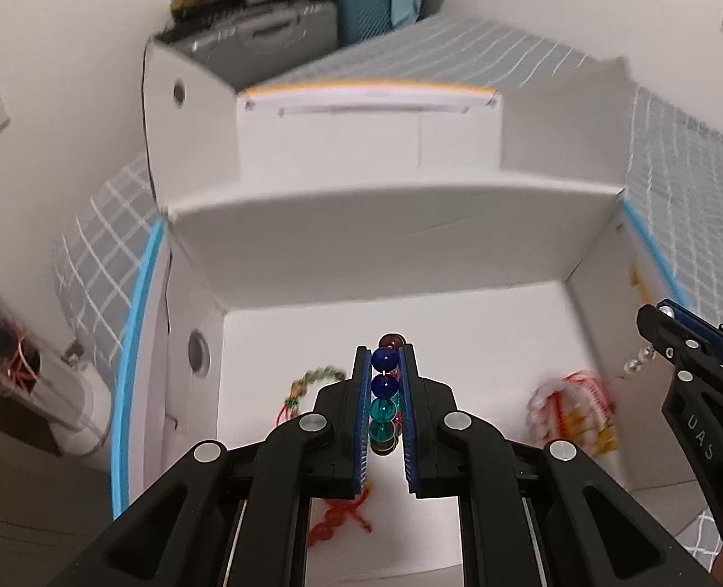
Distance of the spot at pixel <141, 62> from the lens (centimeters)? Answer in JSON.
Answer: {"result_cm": 56.0}
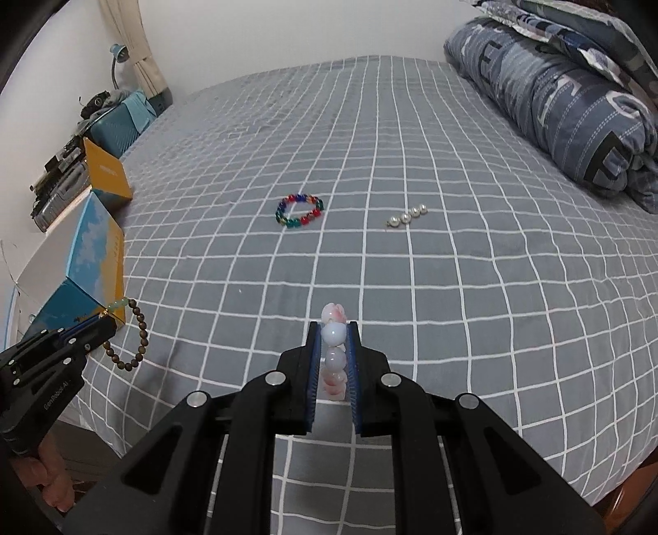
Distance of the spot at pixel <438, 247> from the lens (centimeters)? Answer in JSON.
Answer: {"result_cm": 26.0}
